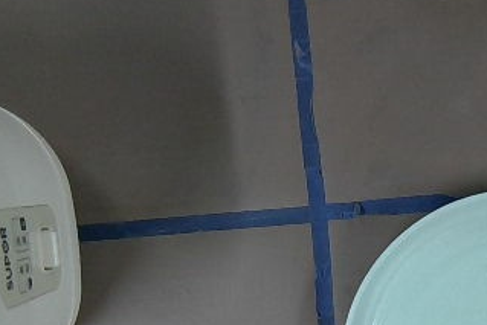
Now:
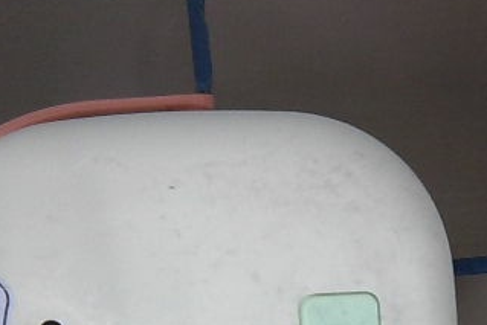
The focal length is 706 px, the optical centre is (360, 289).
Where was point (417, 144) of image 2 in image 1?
[84, 106]
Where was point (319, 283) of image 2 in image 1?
out of view
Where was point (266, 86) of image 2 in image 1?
out of view
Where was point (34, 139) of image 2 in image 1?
out of view
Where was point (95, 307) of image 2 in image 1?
out of view
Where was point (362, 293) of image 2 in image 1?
out of view
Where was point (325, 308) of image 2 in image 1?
out of view
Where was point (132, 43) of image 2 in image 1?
out of view
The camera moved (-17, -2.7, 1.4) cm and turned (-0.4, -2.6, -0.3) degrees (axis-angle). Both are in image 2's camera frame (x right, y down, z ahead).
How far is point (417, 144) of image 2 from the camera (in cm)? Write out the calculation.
In image 1: (84, 106)
Lens distortion: small
Corrected for the turn = (84, 106) rotated by (0.4, 2.6, 0.3) degrees = (121, 102)
Shift in x = 121 - 417 = -296 px
Pixels from centre = 121 - 360 = -239 px
Depth = (focal length * move right - pixels from centre * move ahead) / shift = (706 * (-17) - (-239) * 1.4) / (-296) = (-12002 - (-334.6)) / (-296) = -11667.4 / (-296) = 39.4 cm
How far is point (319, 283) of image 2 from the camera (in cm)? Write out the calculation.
In image 1: out of view, so can't triangulate
Depth by eye ≈ 22.4 cm
